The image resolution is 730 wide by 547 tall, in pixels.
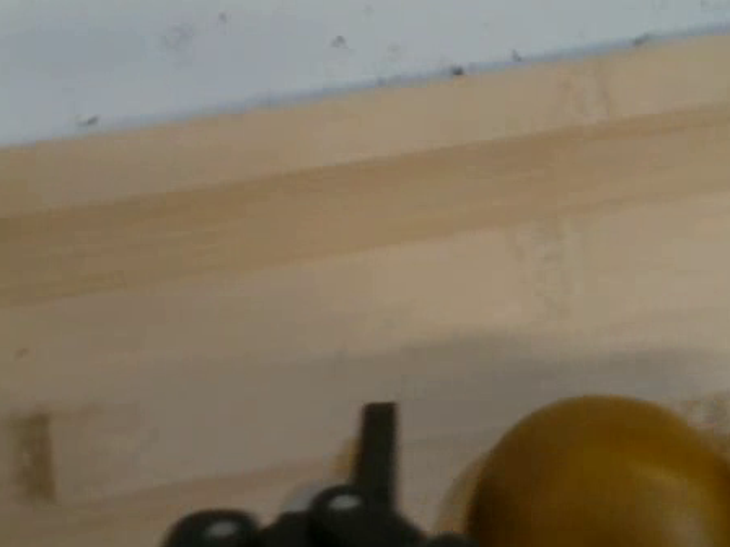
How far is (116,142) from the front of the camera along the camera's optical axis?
24.9cm

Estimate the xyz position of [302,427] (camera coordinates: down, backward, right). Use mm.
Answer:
(34, -219, -14)

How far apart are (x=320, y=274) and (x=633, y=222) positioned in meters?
0.075

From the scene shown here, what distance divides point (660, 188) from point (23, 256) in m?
0.153

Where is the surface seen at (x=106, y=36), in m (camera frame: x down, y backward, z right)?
(-0.063, -0.265, -0.068)

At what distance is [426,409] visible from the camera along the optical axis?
21.9 cm

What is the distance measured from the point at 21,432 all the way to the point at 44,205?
0.056m

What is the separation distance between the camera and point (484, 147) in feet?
0.792

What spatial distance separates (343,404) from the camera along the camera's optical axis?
22.0 centimetres

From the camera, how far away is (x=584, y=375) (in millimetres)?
219

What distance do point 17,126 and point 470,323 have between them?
12.6 centimetres

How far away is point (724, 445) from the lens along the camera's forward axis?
0.211 m

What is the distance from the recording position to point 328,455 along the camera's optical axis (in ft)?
0.710

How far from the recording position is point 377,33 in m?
0.260
